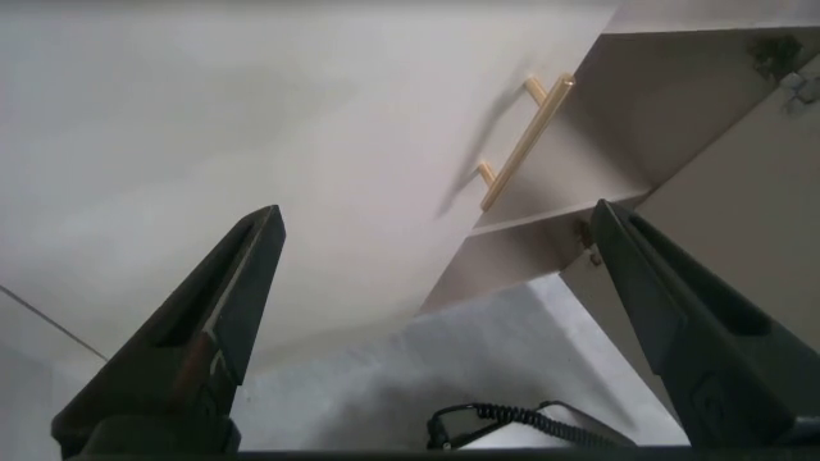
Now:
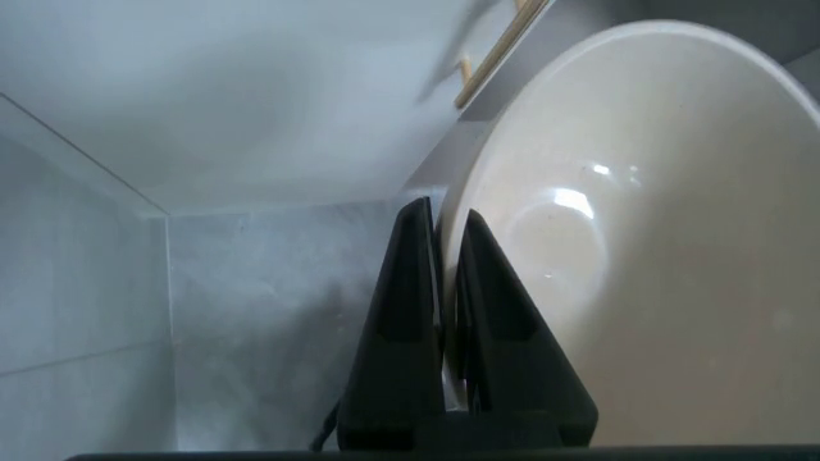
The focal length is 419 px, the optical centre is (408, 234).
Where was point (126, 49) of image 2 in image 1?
[175, 223]
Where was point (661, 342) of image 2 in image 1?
out of view
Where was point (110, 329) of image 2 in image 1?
out of view
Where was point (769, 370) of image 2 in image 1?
out of view
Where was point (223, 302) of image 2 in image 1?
out of view
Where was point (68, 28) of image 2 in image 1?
[124, 213]
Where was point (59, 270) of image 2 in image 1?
out of view
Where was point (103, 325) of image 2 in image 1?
out of view
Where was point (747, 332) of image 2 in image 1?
out of view
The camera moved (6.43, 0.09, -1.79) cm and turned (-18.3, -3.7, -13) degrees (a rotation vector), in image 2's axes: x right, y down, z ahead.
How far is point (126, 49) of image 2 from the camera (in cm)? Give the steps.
In image 1: (175, 223)
Lens distortion: small
Without the rotation = (175, 223) rotated by (18.3, 3.7, 13) degrees = (216, 34)
Disparity in x = 216 - 126 = 90 px
Pixels from centre = 216 - 408 = -192 px
Depth = (focal length · move right - pixels from centre · move ahead) / disparity = (419 · 6.43 - (-192) · (-1.79)) / 90 = (2694.17 - 343.68) / 90 = 2350.49 / 90 = 26.1 cm
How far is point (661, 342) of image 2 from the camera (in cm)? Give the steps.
In image 1: out of view, so can't triangulate
Estimated depth ≈ 15.8 cm
